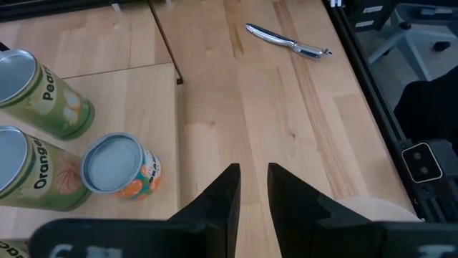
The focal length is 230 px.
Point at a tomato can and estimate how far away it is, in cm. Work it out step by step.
Pixel: (122, 170)
Edge pixels: (117, 193), (127, 134)
Span in the image = sqrt((127 - 117)**2 + (193 - 134)**2) = 60 px
True span ~ 6.1 cm
Distance from the camera = focal length * true span / span in the image = 230 * 6.1 / 60 = 23.4 cm
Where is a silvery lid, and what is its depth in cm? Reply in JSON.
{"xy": [13, 140], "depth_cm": 20.7}
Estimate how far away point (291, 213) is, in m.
0.073
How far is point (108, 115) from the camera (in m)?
0.321
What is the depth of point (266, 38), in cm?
41.3
